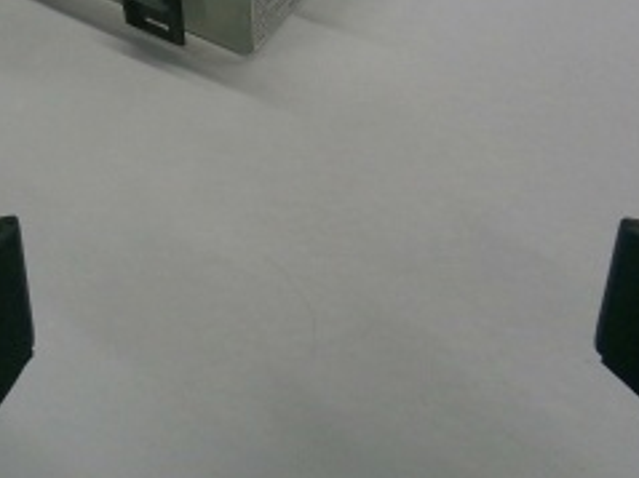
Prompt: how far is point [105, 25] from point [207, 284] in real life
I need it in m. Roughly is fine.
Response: 0.13 m

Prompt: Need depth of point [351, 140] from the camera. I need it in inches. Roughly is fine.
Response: 8 in

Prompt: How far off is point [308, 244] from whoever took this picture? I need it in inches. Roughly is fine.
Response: 7 in

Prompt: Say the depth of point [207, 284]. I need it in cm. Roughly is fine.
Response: 18 cm

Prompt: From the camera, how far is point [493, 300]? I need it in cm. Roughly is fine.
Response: 18 cm

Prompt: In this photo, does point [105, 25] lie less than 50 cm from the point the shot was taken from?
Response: yep

